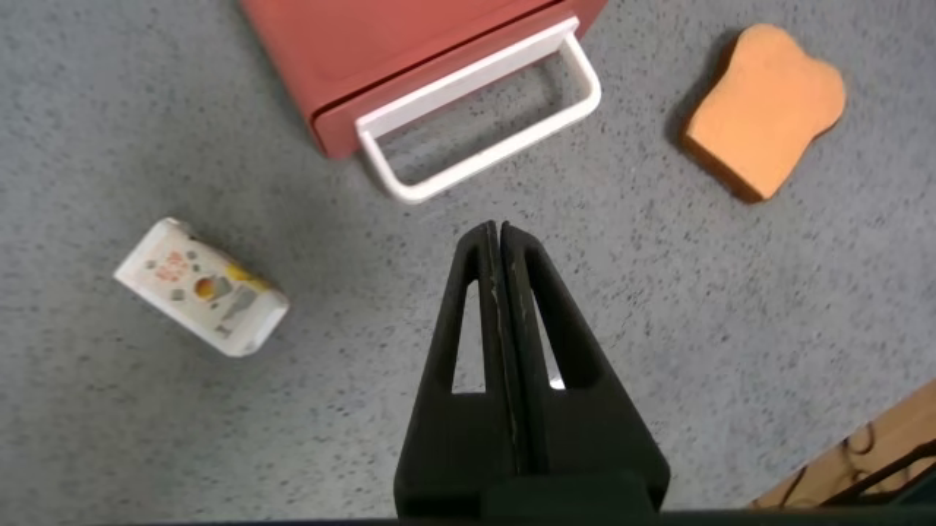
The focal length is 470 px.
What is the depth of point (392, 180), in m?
0.272
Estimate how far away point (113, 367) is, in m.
0.282
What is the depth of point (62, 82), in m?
0.295
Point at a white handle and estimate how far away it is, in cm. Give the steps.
Position in the image: (550, 41)
Opposite edges: (374, 167), (586, 61)
Size in the image = sqrt((586 - 374)**2 + (167 - 61)**2) = 237 px
True size ~ 14.8 cm
Depth = focal length * true size / size in the image = 470 * 14.8 / 237 = 29.4 cm
